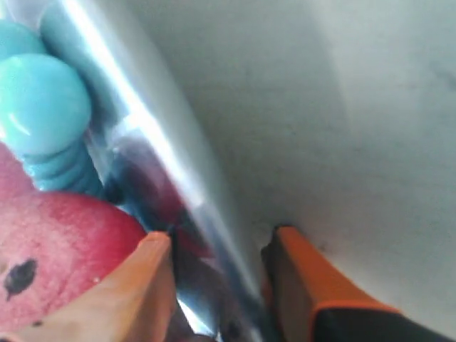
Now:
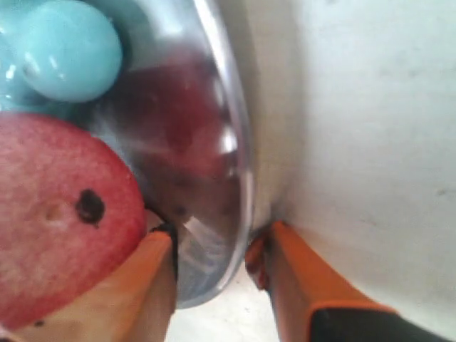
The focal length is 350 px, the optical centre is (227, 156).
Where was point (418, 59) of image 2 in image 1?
out of view
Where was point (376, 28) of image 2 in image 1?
out of view
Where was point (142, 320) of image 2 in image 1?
on the gripper
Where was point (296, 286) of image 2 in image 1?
on the gripper
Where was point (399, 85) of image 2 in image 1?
out of view
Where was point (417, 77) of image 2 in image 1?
out of view
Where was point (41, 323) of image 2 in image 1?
on the gripper
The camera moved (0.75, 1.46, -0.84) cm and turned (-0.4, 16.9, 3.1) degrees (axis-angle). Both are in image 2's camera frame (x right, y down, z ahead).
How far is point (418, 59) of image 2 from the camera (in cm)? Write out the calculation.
Match in image 1: out of view, so can't triangulate
Depth ≈ 7.0 cm
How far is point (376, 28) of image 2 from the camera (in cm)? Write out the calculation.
Match in image 1: out of view, so can't triangulate
Depth ≈ 7.1 cm
